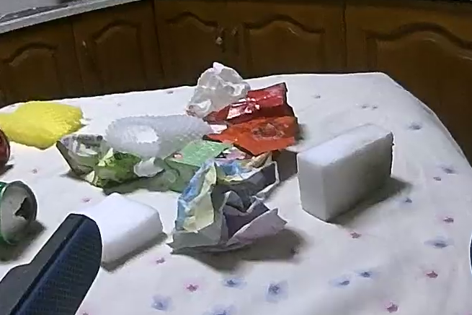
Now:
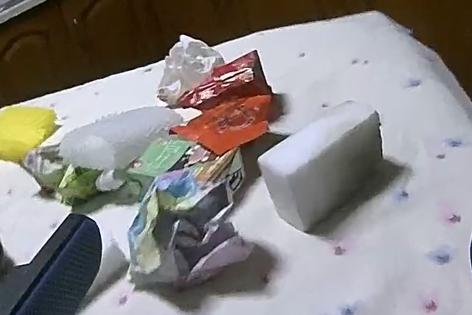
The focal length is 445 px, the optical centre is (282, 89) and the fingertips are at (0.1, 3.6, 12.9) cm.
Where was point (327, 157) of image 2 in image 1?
[353, 159]
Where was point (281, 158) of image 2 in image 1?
[316, 154]
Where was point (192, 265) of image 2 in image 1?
[232, 232]
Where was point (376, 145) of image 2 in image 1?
[388, 161]
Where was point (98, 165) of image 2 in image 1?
[140, 152]
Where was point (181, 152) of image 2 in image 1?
[218, 150]
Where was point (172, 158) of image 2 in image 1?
[210, 154]
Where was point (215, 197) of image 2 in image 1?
[263, 175]
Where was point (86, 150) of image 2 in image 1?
[131, 137]
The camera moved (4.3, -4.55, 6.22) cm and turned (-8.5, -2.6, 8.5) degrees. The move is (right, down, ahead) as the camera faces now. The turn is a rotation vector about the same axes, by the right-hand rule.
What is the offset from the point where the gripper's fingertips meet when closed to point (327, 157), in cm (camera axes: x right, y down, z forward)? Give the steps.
Same point in image 1: (353, 159)
Lens distortion: small
Corrected for the turn = (353, 159) rotated by (8.5, 2.6, -8.5) degrees = (378, 80)
Disparity in y = 80 − 157 = -77 px
Pixels from centre = 80 − 89 = -9 px
Depth = (focal length × move down − pixels from centre × move ahead) / disparity = (445 × (-4.55) − (-9) × 6.22) / (-77) = (-2024.75 − (-55.98)) / (-77) = -1968.77 / (-77) = 25.6 cm
Right of the camera = (x − centre x) × depth / focal length = (327 − 282) × 25.6 / 445 = 2.6 cm
Down from the camera = (y − centre y) × depth / focal length = (157 − 89) × 25.6 / 445 = 3.9 cm
From the fingertips = (right, down, depth) − fingertips = (2.6, 3.9, 25.6) − (0.1, 3.6, 12.9) = (2.5, 0.3, 12.7) cm
Between the fingers? no
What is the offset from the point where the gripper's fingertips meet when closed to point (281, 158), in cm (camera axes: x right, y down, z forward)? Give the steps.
Same point in image 1: (316, 154)
Lens distortion: small
Corrected for the turn = (316, 154) rotated by (8.5, 2.6, -8.5) degrees = (340, 81)
Disparity in y = 81 − 158 = -77 px
Pixels from centre = 81 − 89 = -8 px
Depth = (focal length × move down − pixels from centre × move ahead) / disparity = (445 × (-4.55) − (-8) × 6.22) / (-77) = (-2024.75 − (-49.76)) / (-77) = -1974.99 / (-77) = 25.6 cm
Right of the camera = (x − centre x) × depth / focal length = (281 − 282) × 25.6 / 445 = -0.1 cm
Down from the camera = (y − centre y) × depth / focal length = (158 − 89) × 25.6 / 445 = 4.0 cm
From the fingertips = (right, down, depth) − fingertips = (-0.1, 4.0, 25.6) − (0.1, 3.6, 12.9) = (-0.2, 0.4, 12.7) cm
Between the fingers? no
